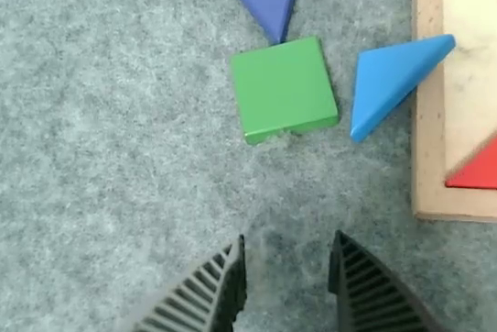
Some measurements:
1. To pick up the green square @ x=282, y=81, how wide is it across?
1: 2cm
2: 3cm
2
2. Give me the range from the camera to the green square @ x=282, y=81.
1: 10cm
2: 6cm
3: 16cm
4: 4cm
3
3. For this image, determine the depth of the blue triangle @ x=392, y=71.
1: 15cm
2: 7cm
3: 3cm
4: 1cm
1
